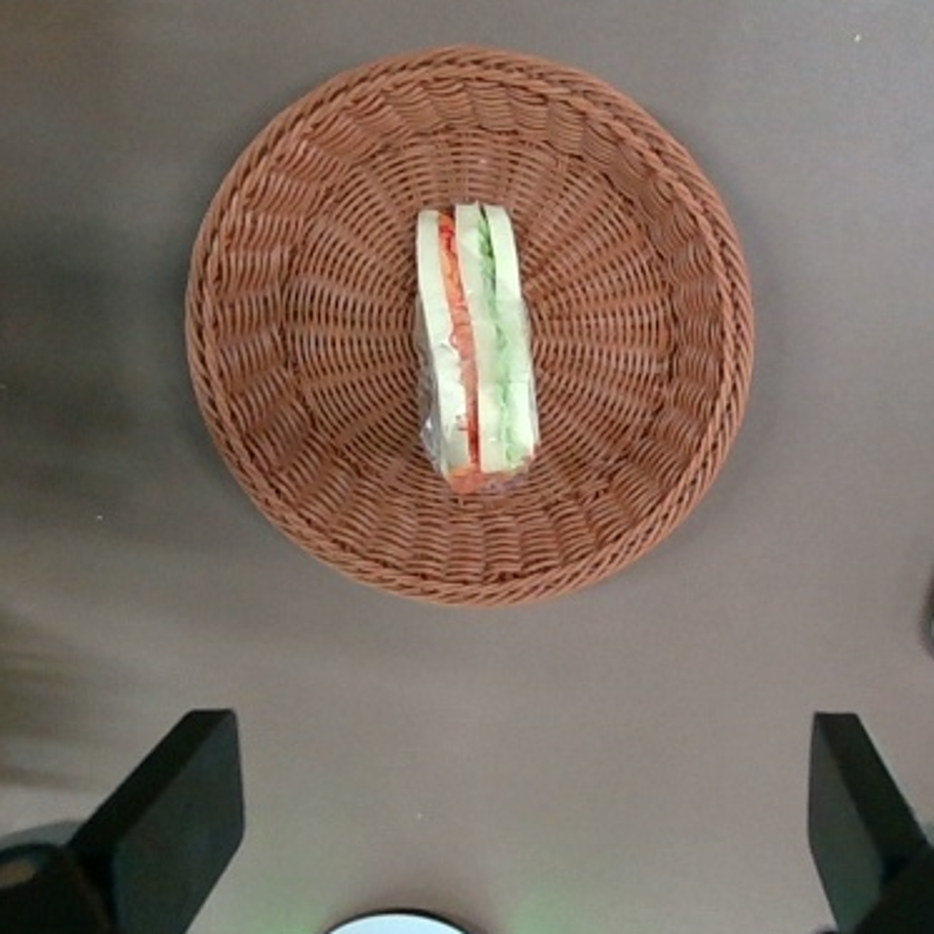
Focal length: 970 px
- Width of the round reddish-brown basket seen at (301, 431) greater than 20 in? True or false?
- false
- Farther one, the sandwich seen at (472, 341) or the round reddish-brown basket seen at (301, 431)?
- the round reddish-brown basket
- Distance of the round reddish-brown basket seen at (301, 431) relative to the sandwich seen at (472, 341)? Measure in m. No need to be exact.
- 0.15 m
